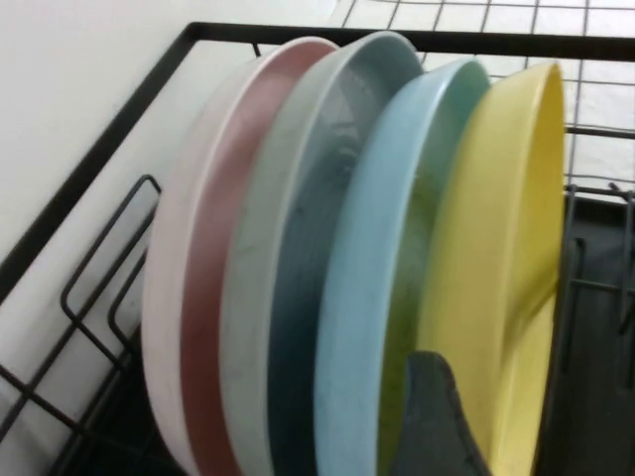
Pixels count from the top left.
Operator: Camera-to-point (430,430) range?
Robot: Its depth is about 8.5 cm.
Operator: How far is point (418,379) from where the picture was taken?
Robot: Approximately 9.9 cm.
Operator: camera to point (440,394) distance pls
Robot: Around 9.5 cm.
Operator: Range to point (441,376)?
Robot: Approximately 10.0 cm.
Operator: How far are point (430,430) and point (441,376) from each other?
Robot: They're about 1.7 cm apart.
